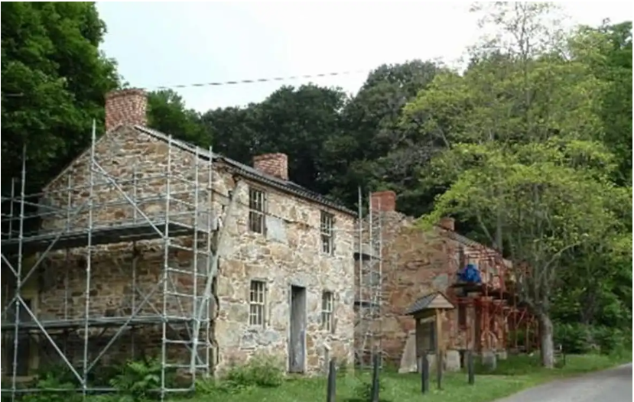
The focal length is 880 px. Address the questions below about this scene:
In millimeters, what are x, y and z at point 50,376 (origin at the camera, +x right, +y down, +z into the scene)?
(-6314, 4164, 20953)

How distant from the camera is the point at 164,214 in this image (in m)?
21.0

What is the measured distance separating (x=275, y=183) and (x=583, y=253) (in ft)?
50.8

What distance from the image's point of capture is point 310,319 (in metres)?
24.5

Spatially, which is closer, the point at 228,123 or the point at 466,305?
the point at 466,305

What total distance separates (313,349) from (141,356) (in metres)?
5.49

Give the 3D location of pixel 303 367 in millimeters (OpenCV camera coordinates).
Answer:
(-371, 4505, 23812)

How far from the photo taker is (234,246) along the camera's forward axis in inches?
844

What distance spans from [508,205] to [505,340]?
11187mm

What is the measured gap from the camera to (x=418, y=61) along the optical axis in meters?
53.7

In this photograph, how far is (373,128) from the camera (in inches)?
1965

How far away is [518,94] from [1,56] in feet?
54.1

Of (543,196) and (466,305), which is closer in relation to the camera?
(543,196)

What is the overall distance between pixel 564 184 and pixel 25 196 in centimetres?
1567

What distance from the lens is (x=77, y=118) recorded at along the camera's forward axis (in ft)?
79.3

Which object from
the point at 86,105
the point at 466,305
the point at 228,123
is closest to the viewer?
the point at 86,105

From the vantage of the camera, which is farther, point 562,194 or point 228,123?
point 228,123

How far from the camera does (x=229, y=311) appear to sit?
21.0 m

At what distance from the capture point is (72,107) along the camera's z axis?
76.9 ft

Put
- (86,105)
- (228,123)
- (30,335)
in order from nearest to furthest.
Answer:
(30,335), (86,105), (228,123)

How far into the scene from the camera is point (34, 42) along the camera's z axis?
21.9 m

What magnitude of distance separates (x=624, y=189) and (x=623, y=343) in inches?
553

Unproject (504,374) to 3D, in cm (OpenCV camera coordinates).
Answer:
(592, 547, 2791)
